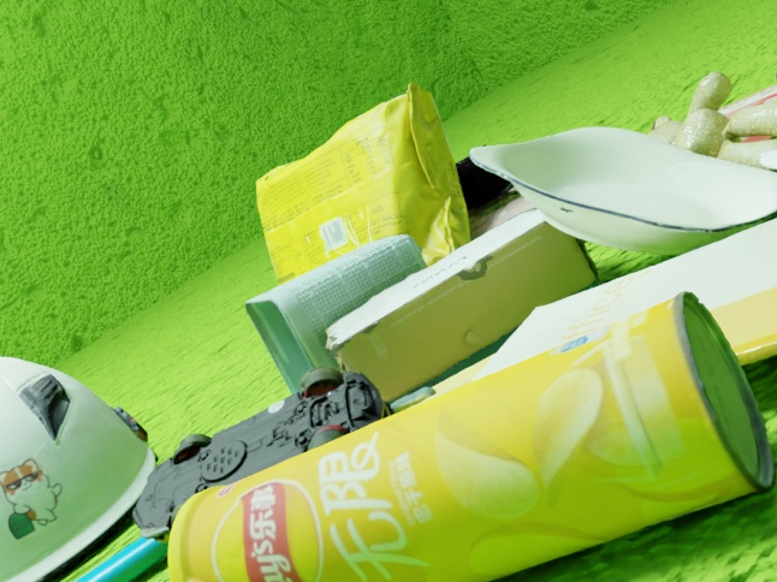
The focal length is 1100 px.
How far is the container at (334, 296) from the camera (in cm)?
77.7
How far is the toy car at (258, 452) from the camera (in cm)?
61.5
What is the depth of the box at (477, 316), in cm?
69.3
